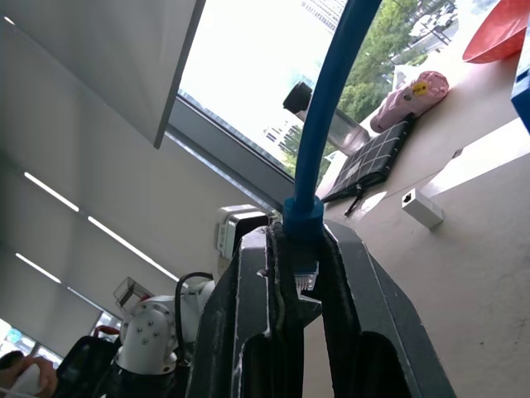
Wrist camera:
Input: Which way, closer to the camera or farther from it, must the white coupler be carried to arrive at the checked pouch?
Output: farther
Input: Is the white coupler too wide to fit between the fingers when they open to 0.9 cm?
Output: Yes
